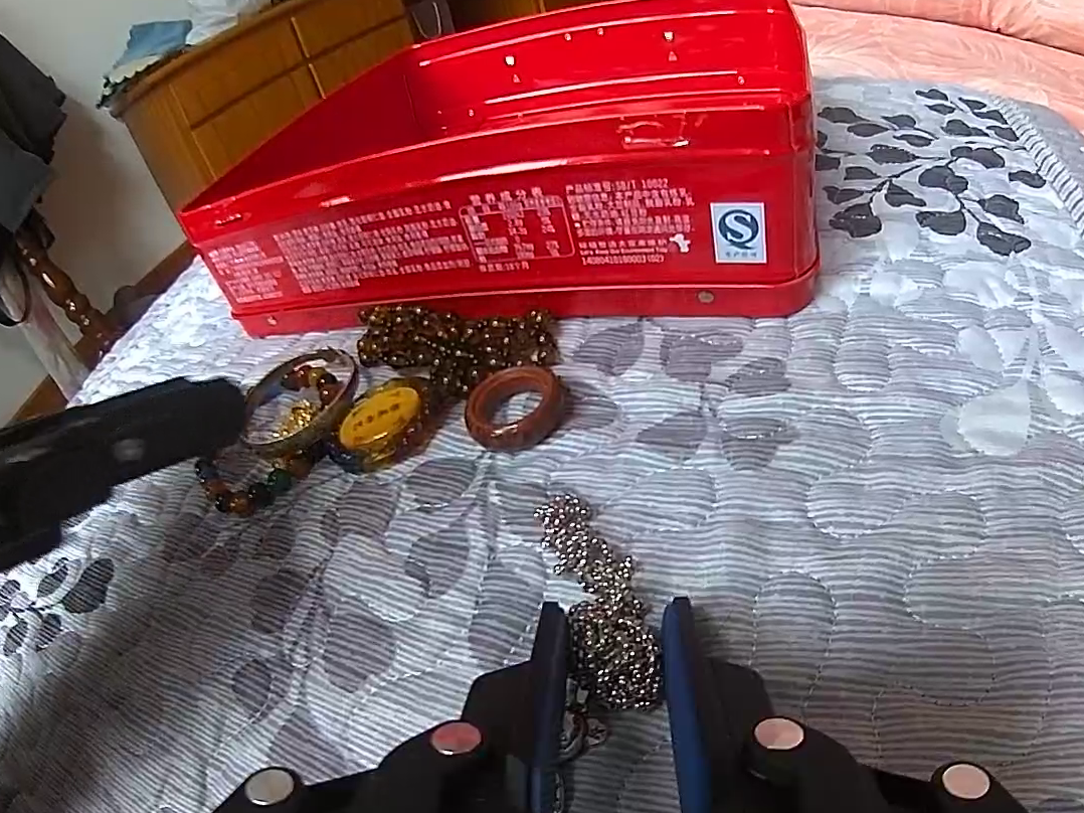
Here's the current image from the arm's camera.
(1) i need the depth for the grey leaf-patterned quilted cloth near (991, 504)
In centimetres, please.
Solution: 13 cm
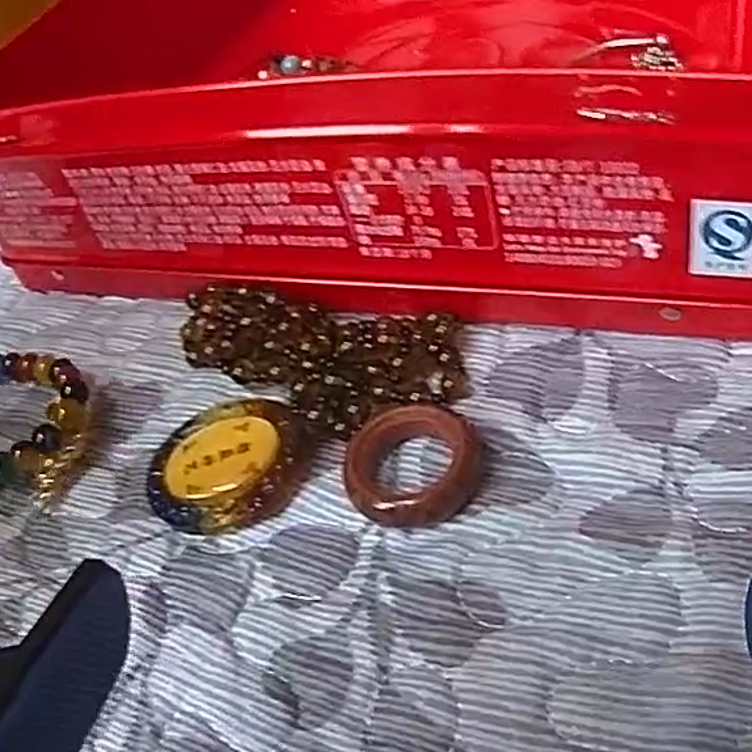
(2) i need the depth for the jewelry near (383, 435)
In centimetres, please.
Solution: 17 cm
